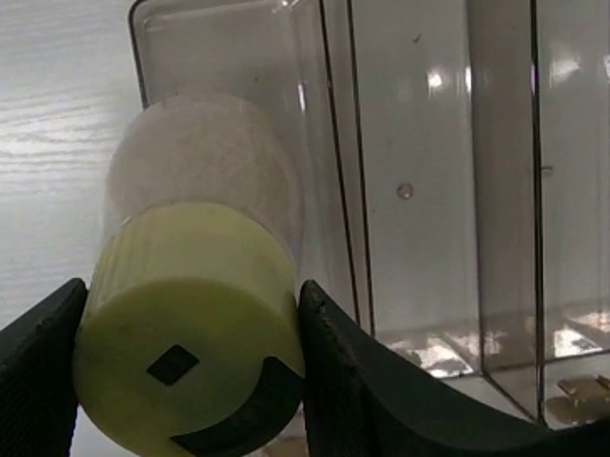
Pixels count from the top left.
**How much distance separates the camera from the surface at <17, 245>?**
Roughly 31.8 centimetres.

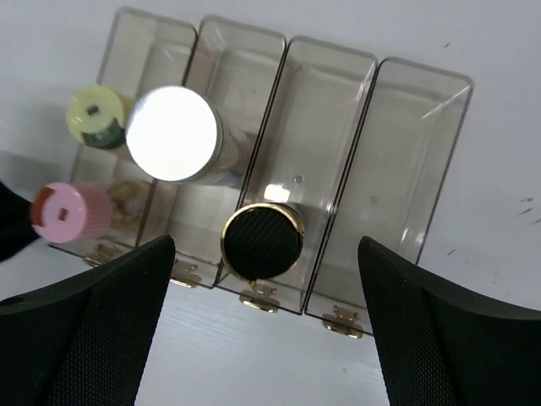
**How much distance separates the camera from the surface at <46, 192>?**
Roughly 25.0 centimetres.

